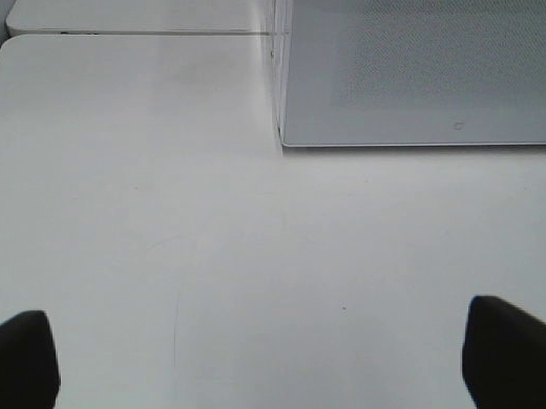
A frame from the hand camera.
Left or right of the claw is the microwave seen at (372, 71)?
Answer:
Right.
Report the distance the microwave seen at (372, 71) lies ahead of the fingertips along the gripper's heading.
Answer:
0.381 meters.
